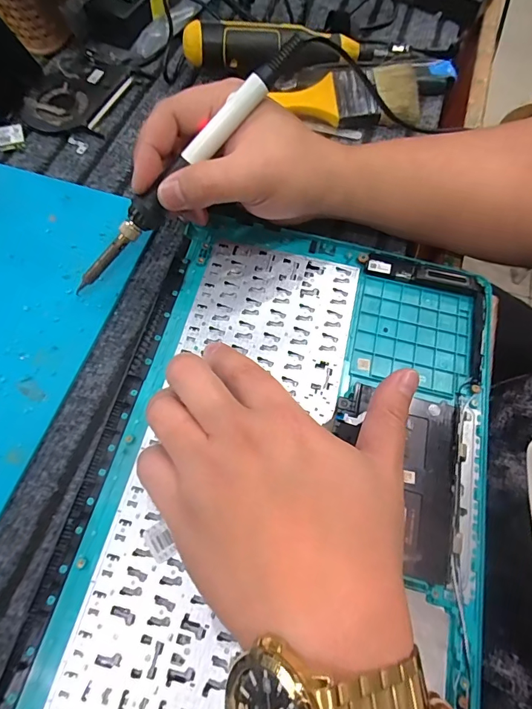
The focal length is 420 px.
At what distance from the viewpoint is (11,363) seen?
276mm

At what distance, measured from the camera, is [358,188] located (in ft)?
0.93

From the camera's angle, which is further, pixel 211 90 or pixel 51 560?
pixel 211 90

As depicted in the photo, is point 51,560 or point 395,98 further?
point 395,98

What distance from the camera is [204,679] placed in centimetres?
21.0

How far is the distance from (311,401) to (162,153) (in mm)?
178

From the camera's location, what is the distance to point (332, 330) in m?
0.29

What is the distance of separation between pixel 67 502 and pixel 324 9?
53.6 cm

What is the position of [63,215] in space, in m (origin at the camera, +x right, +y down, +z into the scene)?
(-0.156, -0.107, 0.326)

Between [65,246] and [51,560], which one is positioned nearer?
[51,560]

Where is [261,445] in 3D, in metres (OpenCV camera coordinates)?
(-0.002, 0.042, 0.193)

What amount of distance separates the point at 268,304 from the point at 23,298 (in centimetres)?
17.1

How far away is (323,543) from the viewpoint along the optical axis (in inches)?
6.67

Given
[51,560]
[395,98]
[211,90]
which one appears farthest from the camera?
[395,98]

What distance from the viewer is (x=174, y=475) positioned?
197 millimetres

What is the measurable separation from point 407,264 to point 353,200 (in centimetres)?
6.2

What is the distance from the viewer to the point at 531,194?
10.82 inches

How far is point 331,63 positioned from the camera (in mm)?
396

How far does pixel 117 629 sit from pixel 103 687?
2.4 cm

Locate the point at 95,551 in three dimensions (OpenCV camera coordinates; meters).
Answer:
(-0.093, 0.108, 0.233)

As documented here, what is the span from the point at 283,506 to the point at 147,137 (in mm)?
217

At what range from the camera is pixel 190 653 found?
0.701 feet

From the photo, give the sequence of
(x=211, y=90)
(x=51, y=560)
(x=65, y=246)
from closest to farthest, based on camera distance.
(x=51, y=560)
(x=211, y=90)
(x=65, y=246)
